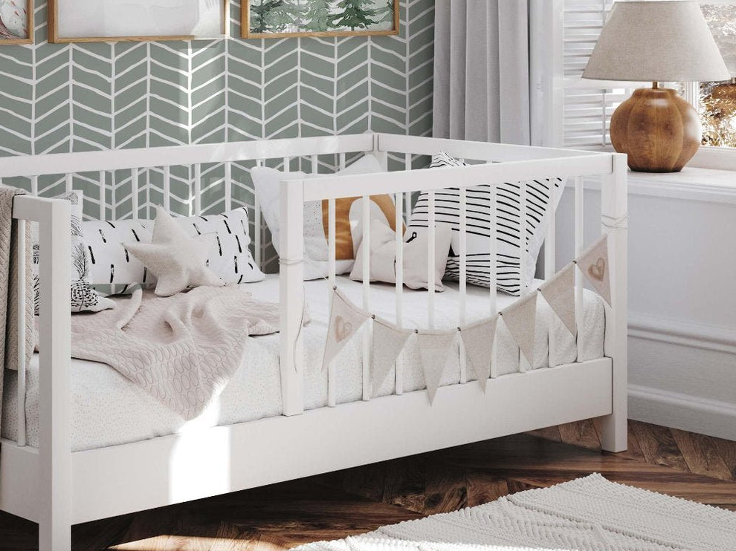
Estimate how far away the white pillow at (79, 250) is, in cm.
297.9
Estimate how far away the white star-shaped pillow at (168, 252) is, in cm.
313.5
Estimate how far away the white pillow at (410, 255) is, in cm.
330.3
